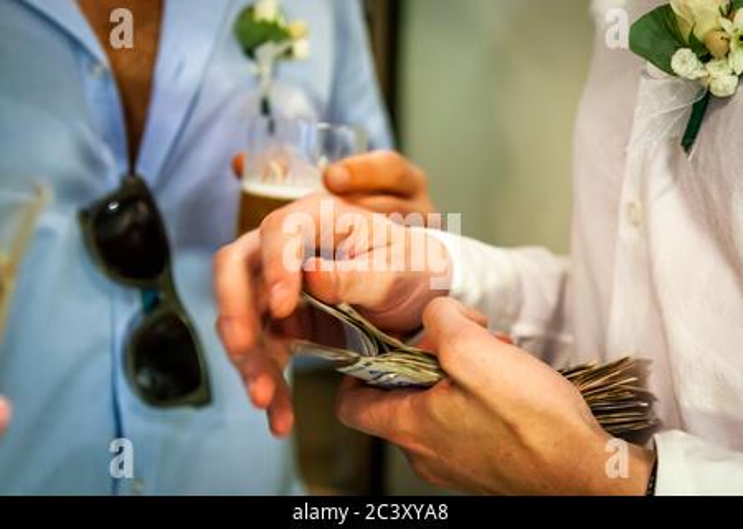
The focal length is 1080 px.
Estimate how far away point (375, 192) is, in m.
0.553
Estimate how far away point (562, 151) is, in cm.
54.8
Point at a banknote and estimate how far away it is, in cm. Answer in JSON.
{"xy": [425, 369], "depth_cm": 45.9}
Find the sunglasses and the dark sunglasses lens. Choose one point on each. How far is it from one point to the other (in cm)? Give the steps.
Sunglasses: at (164, 313), depth ≈ 58.2 cm
Dark sunglasses lens: at (165, 359), depth ≈ 58.1 cm
Difference across the image ≈ 2.5 cm
Depth difference = 58.2 - 58.1 = 0.1 cm
Straight-line distance = √(difference across the image² + depth difference²) = √(2.5² + 0.1²) = 2.5 cm
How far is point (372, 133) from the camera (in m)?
0.596
